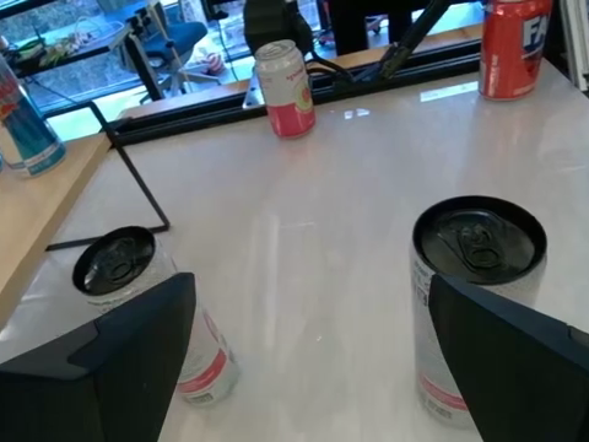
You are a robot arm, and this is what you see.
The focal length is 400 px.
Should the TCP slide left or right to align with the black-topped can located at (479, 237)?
right

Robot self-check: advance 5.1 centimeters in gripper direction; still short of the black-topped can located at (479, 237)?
Yep.

